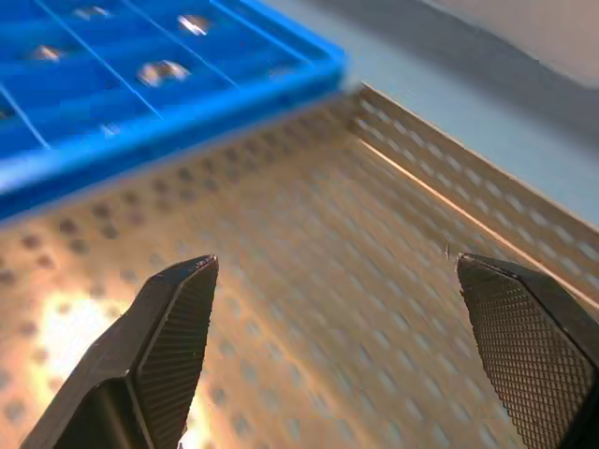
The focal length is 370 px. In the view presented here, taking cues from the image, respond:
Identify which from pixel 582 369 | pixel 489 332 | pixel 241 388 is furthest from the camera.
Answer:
pixel 241 388

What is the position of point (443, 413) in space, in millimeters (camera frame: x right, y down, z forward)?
(73, 93, 179)

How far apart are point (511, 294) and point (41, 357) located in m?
0.199

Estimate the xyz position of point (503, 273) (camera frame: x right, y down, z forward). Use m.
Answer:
(0.047, 0.011, 0.082)

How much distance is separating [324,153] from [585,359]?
24.8cm

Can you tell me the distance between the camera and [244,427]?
16.2 centimetres

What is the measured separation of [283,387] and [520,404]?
12.3 centimetres

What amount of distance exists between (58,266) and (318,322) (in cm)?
14.6

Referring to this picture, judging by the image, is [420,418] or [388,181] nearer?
[420,418]

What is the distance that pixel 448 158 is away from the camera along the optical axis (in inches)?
10.35

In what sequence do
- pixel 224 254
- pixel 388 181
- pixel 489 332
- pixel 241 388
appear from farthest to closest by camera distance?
pixel 388 181, pixel 224 254, pixel 241 388, pixel 489 332

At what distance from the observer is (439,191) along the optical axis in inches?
10.98

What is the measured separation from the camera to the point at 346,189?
0.272 meters

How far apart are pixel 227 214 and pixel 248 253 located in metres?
0.034

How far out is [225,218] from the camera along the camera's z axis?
0.239 metres

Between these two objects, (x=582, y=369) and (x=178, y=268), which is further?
(x=178, y=268)

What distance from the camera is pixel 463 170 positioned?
25.8cm

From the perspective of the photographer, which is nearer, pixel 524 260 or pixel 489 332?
pixel 489 332

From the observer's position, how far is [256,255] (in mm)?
225

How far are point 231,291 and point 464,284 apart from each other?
5.41 inches

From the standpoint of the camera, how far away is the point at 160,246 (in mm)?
220

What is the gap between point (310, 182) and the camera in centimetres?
27.1

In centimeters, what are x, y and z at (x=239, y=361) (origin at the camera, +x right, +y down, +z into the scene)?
(-2.8, 6.8, 18.2)
